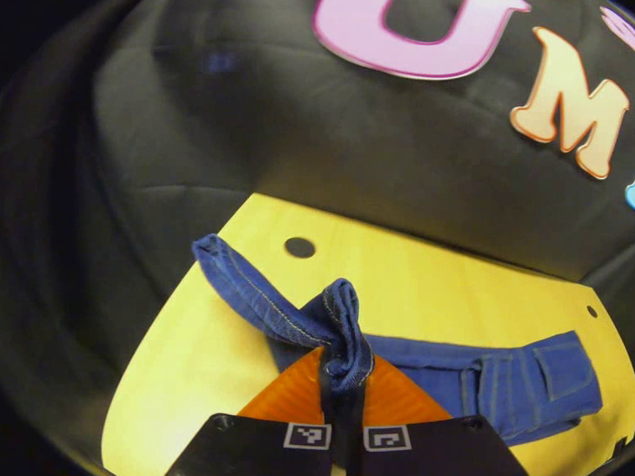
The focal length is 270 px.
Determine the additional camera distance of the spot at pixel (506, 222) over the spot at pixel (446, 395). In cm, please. approx. 19.2 centimetres
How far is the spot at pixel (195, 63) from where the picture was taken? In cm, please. approx. 34.6 centimetres
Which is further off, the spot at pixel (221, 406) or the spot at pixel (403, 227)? the spot at pixel (403, 227)
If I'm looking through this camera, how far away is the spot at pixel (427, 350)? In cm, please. approx. 29.6 centimetres
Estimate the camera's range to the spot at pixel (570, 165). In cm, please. approx. 30.2 centimetres
